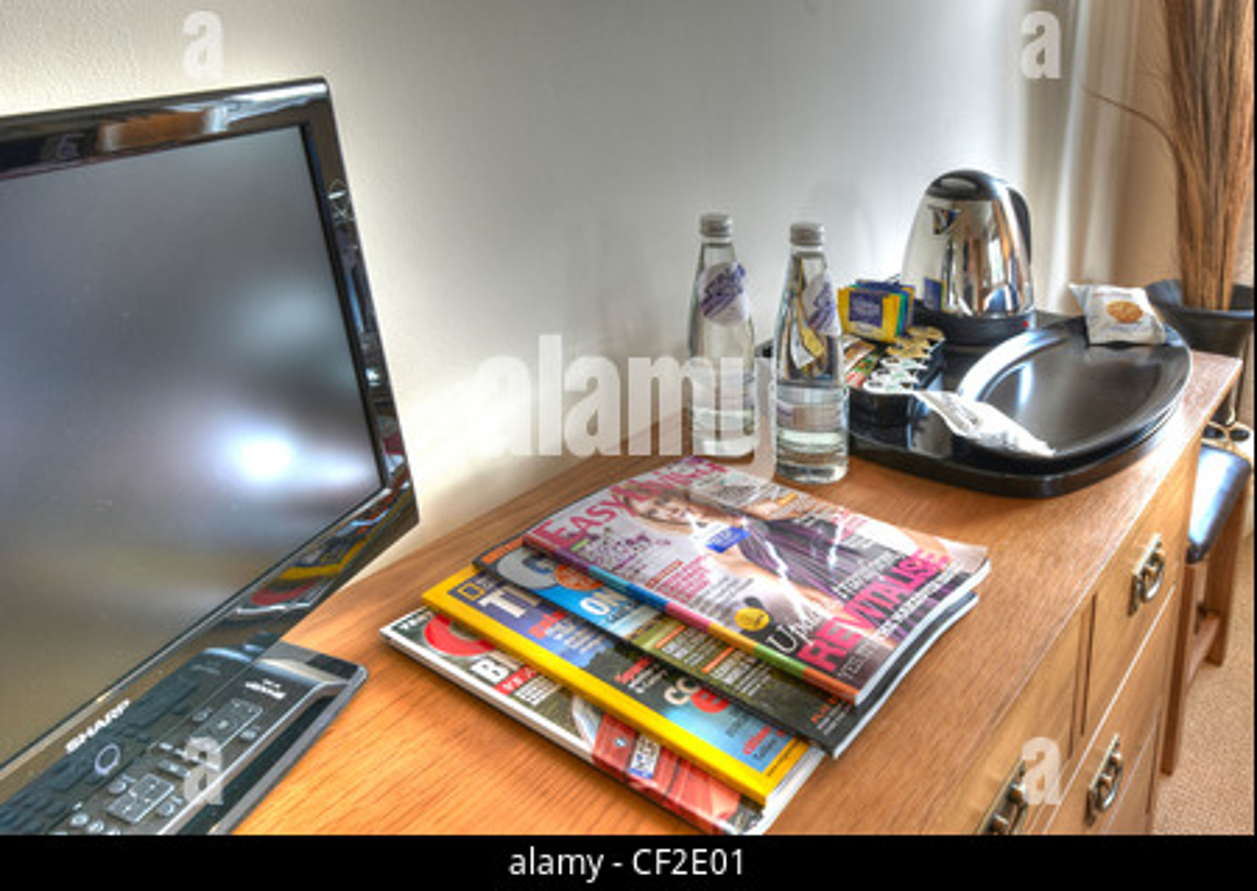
depth at the point at (1009, 23)	1.93 metres
distance from camera to the electric kettle	1.62 metres
the electric kettle @ (970, 261) to the point at (660, 113) dist	0.38 metres
camera depth of the black tray @ (1040, 411)	1.47 metres
the glass water bottle @ (808, 367) distance to camera	1.37 metres
the point at (319, 470) vs the point at (660, 113) farther	The point at (660, 113)
